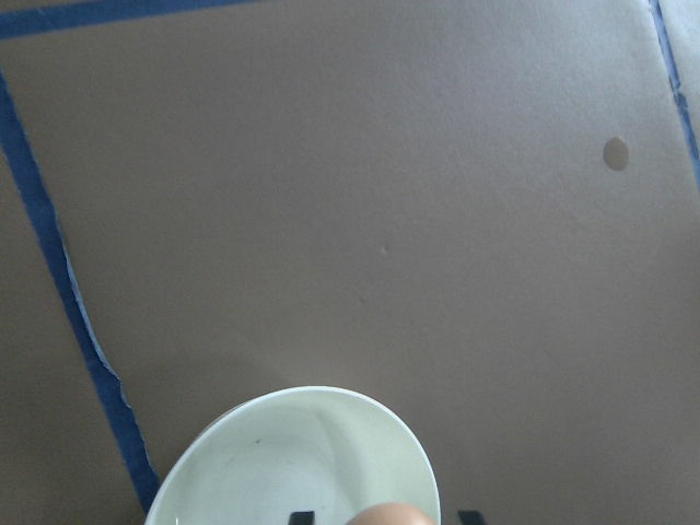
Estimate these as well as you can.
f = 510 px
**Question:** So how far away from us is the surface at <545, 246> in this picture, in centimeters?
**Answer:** Roughly 31 cm.

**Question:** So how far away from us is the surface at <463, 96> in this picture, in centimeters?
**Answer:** Roughly 29 cm.

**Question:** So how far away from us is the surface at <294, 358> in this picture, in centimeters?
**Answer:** Roughly 24 cm.

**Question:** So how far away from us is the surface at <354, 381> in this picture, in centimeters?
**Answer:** Roughly 25 cm.

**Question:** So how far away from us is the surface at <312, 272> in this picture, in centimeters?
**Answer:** Roughly 25 cm.

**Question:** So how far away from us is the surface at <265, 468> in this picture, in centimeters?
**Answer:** Roughly 23 cm.

